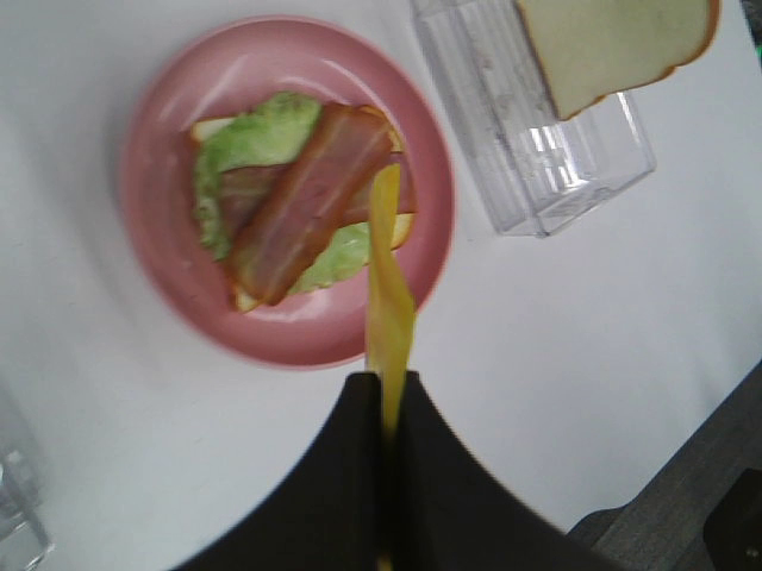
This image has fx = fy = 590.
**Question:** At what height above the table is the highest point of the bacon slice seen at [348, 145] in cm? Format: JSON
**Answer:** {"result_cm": 3.6}

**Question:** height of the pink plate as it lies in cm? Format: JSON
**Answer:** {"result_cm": 2.8}

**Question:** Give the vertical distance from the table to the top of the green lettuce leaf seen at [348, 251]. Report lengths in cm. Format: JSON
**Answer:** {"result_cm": 3.2}

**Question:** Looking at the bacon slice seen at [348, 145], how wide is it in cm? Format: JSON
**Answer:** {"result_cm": 4.3}

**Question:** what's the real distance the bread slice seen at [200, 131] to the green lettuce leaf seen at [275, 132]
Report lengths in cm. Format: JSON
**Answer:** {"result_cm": 4.1}

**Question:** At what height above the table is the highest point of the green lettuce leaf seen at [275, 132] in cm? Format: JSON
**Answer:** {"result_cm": 3.0}

